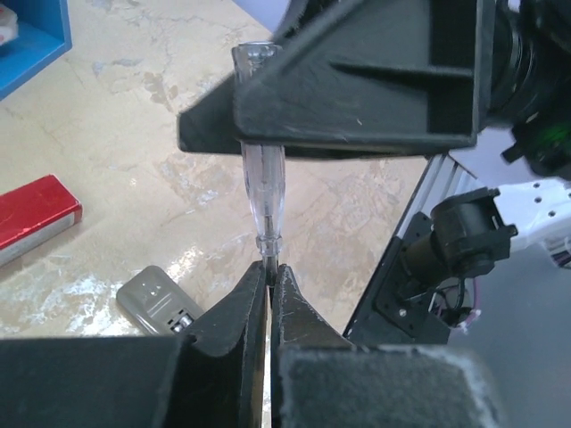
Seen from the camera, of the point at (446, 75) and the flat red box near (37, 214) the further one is the flat red box near (37, 214).
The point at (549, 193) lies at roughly 352 millimeters from the camera.
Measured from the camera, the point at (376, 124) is 108 millimeters away.
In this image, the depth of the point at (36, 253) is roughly 316 millimeters.
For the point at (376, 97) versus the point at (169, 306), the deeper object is the point at (169, 306).
